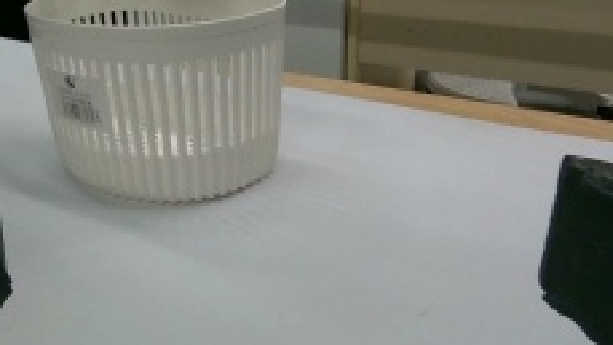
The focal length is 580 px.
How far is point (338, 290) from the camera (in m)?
0.25
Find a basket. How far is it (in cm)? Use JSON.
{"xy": [159, 89], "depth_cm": 29.2}
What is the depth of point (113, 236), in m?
0.30
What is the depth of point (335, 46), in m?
1.56
